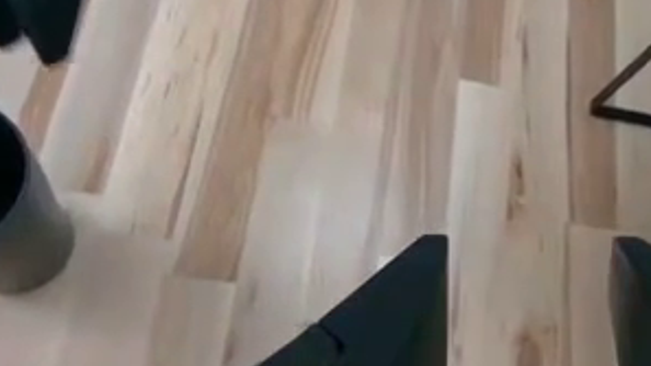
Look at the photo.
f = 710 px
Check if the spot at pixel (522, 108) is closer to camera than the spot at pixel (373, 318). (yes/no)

No.

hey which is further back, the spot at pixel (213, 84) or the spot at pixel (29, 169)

I think the spot at pixel (213, 84).

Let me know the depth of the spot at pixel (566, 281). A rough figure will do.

Somewhere near 49 cm.

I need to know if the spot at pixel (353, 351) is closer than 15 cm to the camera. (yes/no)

Yes.

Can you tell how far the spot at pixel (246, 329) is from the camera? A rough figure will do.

The spot at pixel (246, 329) sits about 47 cm away.

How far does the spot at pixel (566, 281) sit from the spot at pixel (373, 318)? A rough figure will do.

Around 45 cm, point to point.

